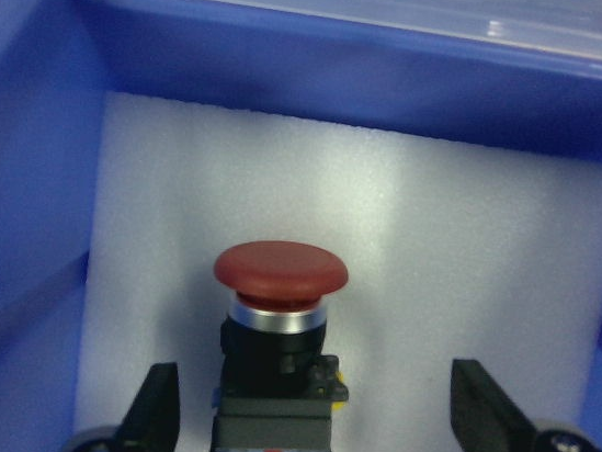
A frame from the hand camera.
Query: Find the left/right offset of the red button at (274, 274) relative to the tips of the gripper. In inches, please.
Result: left: 0.5 inches
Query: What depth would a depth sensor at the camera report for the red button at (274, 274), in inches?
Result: approx. 5.4 inches
